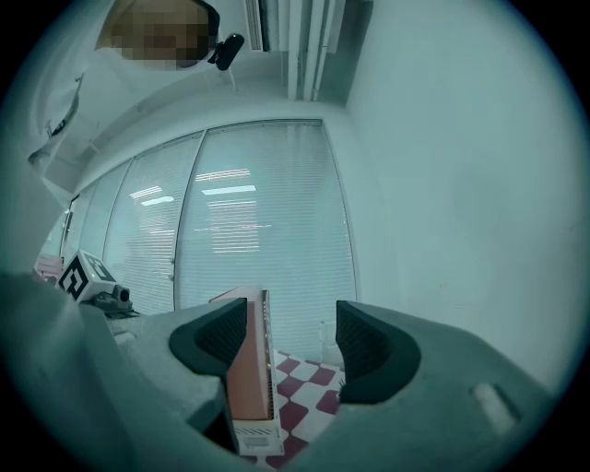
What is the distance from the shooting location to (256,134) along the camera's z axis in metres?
0.995

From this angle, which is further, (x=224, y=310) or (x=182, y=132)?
(x=182, y=132)

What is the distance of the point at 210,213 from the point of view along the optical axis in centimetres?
80.3

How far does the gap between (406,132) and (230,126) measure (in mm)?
1307

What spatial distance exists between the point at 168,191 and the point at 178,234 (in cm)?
39.5

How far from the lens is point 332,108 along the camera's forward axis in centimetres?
110.3

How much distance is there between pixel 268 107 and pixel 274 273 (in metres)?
1.471

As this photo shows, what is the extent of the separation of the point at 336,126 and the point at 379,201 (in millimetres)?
763

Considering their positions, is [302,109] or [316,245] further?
[302,109]

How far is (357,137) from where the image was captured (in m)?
0.991

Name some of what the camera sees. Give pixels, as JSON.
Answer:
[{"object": "folder", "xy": [241, 364]}]

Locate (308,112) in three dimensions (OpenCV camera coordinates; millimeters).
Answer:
(150, -1105, 1055)

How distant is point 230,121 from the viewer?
1004 millimetres

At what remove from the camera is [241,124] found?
1.005 m

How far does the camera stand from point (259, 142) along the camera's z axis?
967mm

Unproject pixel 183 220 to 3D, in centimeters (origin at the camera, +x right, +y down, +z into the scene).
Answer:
(-71.6, -7.2, 78.2)

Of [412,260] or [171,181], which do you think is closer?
[412,260]

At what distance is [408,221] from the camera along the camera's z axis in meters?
0.623
